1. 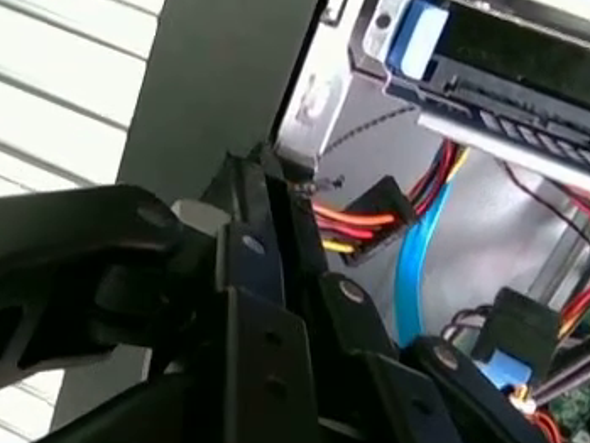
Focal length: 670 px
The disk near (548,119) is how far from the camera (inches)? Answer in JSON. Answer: {"answer_in": 7.0}
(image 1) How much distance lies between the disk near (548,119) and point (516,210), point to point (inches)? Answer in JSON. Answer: {"answer_in": 6.8}
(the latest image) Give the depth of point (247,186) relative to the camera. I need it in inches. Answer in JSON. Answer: {"answer_in": 5.5}
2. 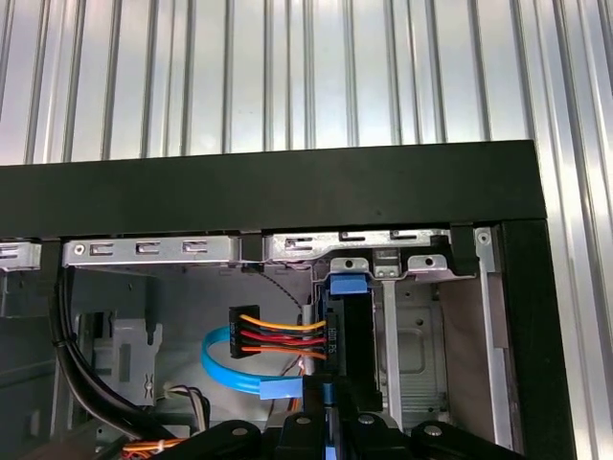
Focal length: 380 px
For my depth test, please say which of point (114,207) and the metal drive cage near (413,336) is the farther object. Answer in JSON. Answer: {"answer": "metal drive cage near (413,336)"}
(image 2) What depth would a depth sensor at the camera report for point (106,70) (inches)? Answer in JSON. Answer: {"answer_in": 15.2}
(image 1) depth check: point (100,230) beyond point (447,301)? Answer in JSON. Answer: {"answer": false}
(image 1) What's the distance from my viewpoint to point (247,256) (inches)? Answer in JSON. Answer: {"answer_in": 4.4}
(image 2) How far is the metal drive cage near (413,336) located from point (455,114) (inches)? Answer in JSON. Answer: {"answer_in": 8.2}
